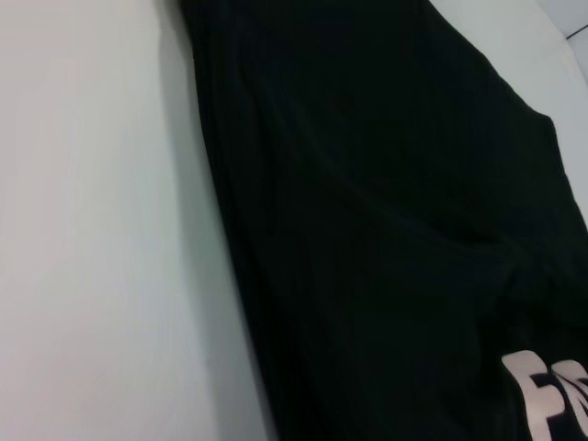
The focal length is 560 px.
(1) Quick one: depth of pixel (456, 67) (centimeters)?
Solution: 49.1 cm
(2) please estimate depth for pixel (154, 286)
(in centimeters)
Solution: 19.6 cm
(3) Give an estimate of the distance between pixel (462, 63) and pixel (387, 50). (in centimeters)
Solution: 12.3 cm
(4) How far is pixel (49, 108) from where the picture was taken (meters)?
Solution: 0.190 m
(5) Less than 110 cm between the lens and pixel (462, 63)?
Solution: Yes
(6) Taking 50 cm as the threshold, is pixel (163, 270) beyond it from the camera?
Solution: No
